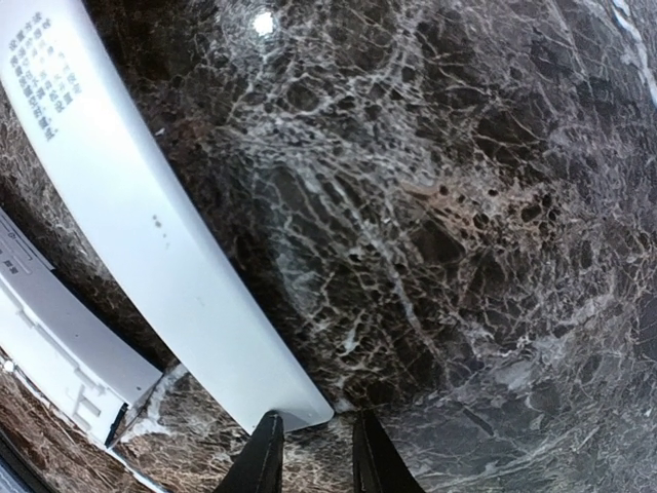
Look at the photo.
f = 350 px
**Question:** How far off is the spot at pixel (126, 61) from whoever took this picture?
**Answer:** It's about 7.8 cm away.

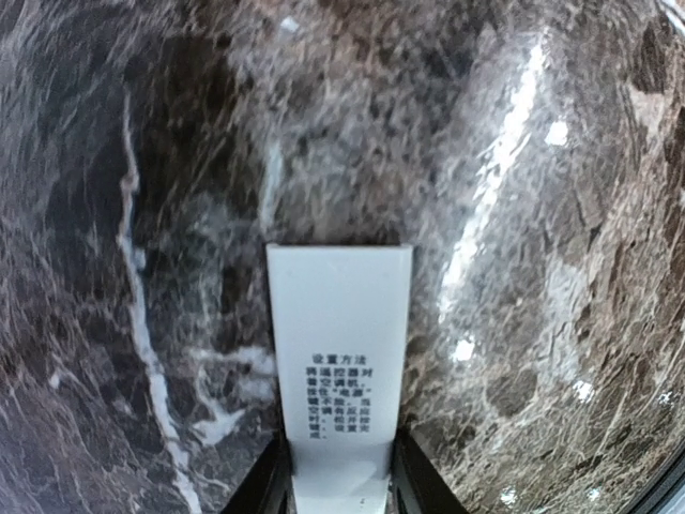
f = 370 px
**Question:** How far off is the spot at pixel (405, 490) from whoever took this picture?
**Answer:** It's about 7.5 cm away.

